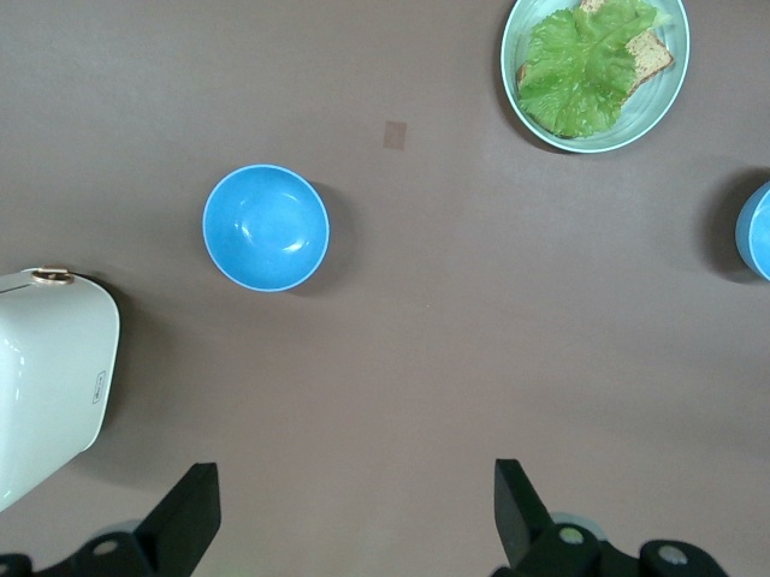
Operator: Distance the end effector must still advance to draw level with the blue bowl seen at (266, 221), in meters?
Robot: 0.388 meters in the pointing direction.
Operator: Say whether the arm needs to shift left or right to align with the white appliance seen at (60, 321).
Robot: That's left.
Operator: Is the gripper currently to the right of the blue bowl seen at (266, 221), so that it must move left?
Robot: Yes
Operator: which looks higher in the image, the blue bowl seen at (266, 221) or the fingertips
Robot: In the image, the blue bowl seen at (266, 221) appears higher than the fingertips.
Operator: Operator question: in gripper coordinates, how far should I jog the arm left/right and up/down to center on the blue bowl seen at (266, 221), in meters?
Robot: It's 0.132 meters to the left and 0.112 meters up in the gripper's frame.
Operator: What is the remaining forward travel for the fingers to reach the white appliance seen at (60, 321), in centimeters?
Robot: 30.9 centimeters or so.
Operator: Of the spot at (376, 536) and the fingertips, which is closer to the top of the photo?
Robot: The fingertips are nearer the top of the photo than the spot at (376, 536).
